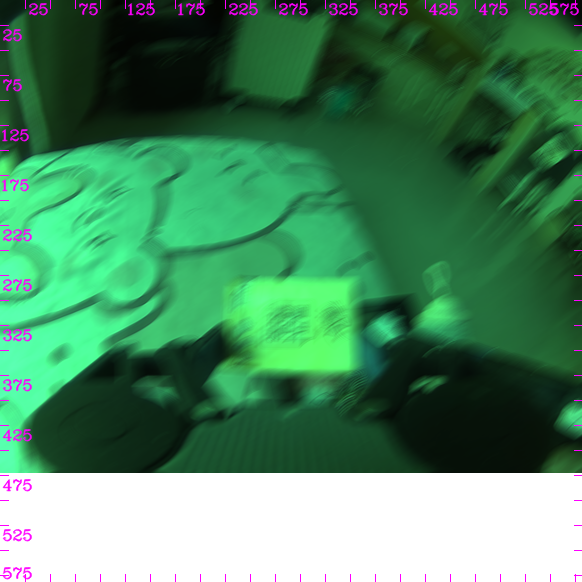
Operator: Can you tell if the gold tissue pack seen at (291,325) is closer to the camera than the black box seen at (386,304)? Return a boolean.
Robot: True
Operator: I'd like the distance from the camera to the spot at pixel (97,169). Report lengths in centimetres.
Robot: 39 centimetres
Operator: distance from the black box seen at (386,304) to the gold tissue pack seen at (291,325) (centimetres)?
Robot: 23 centimetres
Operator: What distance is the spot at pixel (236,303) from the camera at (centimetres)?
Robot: 14 centimetres
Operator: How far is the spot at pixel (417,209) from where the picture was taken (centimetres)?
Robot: 95 centimetres
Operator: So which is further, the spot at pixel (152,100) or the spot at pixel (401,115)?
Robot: The spot at pixel (401,115)
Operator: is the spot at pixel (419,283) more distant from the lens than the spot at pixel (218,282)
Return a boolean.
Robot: True
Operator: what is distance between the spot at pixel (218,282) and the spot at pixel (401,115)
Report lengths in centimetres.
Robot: 202 centimetres
